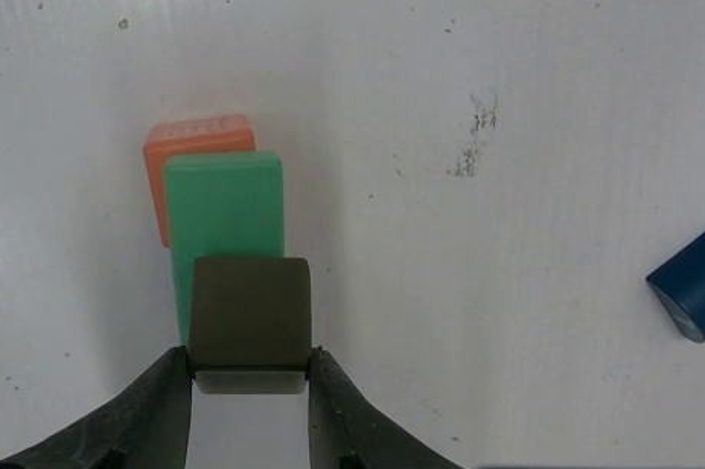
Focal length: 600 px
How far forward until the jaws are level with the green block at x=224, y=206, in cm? 2.9 centimetres
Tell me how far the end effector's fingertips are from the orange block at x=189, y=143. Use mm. 59 millimetres
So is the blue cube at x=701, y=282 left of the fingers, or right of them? right
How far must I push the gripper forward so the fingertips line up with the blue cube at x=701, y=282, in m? 0.059 metres
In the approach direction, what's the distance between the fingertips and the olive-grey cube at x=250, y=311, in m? 0.007 metres
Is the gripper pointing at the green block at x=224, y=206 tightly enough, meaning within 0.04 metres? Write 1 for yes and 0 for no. 1
